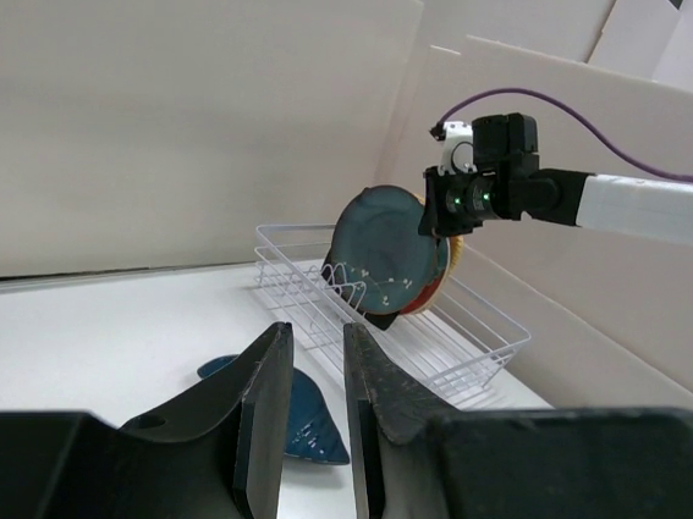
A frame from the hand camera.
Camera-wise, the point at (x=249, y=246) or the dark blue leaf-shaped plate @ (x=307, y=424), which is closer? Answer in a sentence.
The dark blue leaf-shaped plate @ (x=307, y=424) is closer to the camera.
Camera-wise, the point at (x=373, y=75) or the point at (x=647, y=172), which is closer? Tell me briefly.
The point at (x=647, y=172) is closer to the camera.
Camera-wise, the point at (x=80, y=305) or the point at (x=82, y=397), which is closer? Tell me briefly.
The point at (x=82, y=397) is closer to the camera.
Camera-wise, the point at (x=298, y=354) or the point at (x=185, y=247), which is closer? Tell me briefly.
The point at (x=298, y=354) is closer to the camera.
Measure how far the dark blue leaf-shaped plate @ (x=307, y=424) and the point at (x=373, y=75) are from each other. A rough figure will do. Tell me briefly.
I'd say 693 mm.
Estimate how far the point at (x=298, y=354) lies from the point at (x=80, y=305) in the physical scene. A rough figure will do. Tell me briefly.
Somewhere around 325 mm.
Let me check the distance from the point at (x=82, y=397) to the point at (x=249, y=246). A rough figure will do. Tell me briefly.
That's roughly 478 mm.
